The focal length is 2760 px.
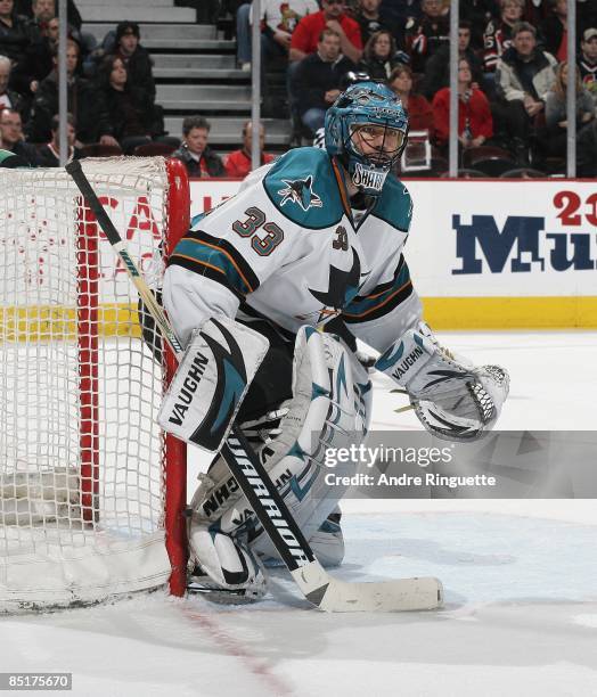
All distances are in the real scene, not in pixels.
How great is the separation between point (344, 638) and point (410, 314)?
1367 mm

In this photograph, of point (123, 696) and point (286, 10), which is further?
point (286, 10)

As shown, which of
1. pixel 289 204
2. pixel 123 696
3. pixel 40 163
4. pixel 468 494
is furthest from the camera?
pixel 40 163

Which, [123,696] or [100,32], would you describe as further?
[100,32]

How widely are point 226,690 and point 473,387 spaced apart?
1743 mm

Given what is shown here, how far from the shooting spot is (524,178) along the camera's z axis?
47.2 feet

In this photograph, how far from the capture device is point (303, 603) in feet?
16.6

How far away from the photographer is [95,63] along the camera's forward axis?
46.0ft

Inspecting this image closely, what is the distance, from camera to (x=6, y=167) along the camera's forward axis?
17.7ft

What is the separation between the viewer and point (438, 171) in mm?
14187

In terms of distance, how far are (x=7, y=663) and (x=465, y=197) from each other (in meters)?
10.1

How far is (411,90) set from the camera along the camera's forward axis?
14398 mm

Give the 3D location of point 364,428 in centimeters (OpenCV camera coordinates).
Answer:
(13, 16, 539)

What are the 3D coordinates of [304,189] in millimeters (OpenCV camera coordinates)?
(11, -289, 5008)

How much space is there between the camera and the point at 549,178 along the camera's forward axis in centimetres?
1437

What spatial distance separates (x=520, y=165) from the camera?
1469 centimetres

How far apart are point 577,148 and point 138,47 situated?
2359mm

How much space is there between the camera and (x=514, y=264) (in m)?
14.3

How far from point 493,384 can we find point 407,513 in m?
1.02

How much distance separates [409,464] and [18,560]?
112 inches

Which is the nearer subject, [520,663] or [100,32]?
[520,663]

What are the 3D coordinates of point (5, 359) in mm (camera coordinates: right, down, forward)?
(-597, 22, 5609)

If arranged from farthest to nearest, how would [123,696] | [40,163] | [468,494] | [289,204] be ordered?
[40,163], [468,494], [289,204], [123,696]
